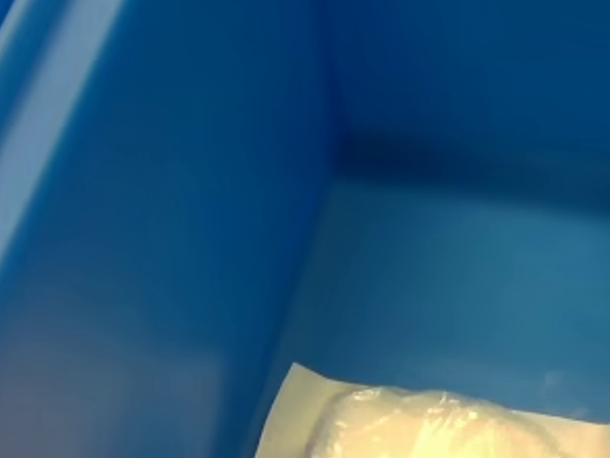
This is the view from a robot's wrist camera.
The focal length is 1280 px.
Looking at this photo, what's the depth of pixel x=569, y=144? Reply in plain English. Close to 0.299 m.
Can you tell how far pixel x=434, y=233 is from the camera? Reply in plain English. 0.311 m, roughly.
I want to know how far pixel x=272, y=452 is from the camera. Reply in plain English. Close to 0.270 m.
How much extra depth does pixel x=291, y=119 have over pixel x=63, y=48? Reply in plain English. Roughly 0.093 m farther from the camera.
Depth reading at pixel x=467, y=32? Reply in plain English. Maybe 0.278 m.
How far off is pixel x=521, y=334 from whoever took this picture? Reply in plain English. Estimated at 0.289 m.
